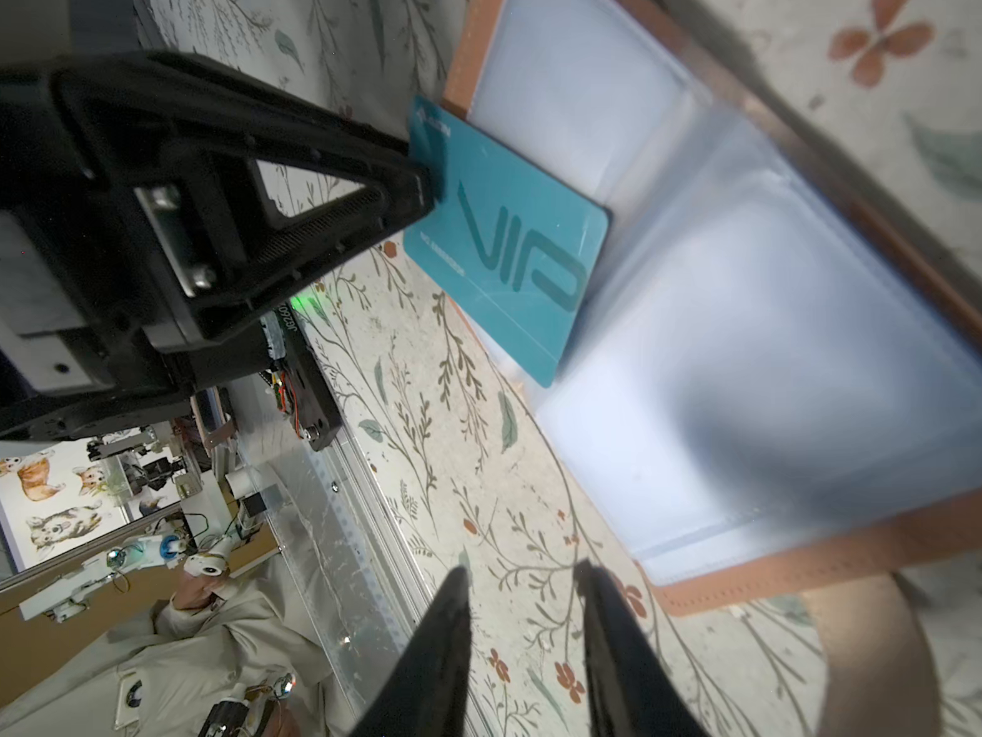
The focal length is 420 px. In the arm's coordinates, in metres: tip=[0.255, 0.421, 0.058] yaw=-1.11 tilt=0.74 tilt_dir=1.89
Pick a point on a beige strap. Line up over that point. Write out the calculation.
Beige strap: pixel (882, 686)
Going straight down, the gripper lands at: (632, 496)
Error right in the image: about 0.063 m
Error up in the image: about -0.015 m
Image right, in the arm's axes = (cos(yaw), sin(yaw)) = (cos(-1.11), sin(-1.11)) = (0.445, -0.896)
Image up, in the arm's axes = (-sin(yaw), cos(yaw)) = (0.896, 0.445)
Move = error right * image right + error up * image up = 0.063 * (0.445, -0.896) + (-0.015) * (0.896, 0.445) = (0.015, -0.063) m
Target = tip + move = (0.255, 0.421) + (0.015, -0.063) = (0.270, 0.358) m
Length of the move = sqrt(0.015^2 + (-0.063)^2) = 0.065 m
Lined up before moving (within 0.02 m)? 0.065 >= 0.02, so no
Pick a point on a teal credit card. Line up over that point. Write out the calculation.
Teal credit card: pixel (507, 240)
Going straight down, the gripper lands at: (632, 496)
Error right in the image: about -0.047 m
Error up in the image: about 0.066 m
Image right, in the arm's axes = (cos(yaw), sin(yaw)) = (cos(-1.11), sin(-1.11)) = (0.445, -0.896)
Image up, in the arm's axes = (-sin(yaw), cos(yaw)) = (0.896, 0.445)
Move = error right * image right + error up * image up = -0.047 * (0.445, -0.896) + 0.066 * (0.896, 0.445) = (0.038, 0.071) m
Target = tip + move = (0.255, 0.421) + (0.038, 0.071) = (0.293, 0.492) m
Length of the move = sqrt(0.038^2 + 0.071^2) = 0.081 m
Lined up before moving (within 0.02 m)? 0.081 >= 0.02, so no
